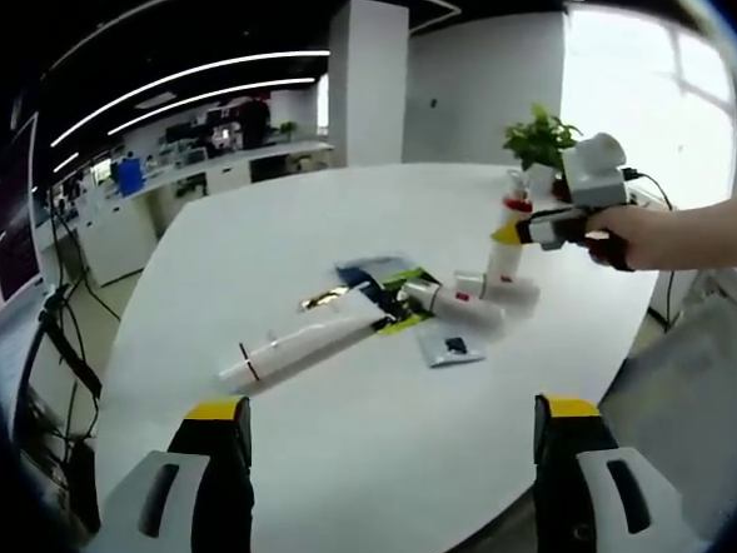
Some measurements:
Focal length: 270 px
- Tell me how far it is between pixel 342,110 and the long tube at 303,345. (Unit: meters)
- Approximately 2.815 m
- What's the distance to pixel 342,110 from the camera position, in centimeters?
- Approximately 238.8 cm
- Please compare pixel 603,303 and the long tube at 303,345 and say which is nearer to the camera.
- The long tube at 303,345
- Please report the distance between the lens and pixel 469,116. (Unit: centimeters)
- Approximately 240.2 cm
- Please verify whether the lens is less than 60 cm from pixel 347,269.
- Yep
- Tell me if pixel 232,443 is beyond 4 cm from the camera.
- Yep
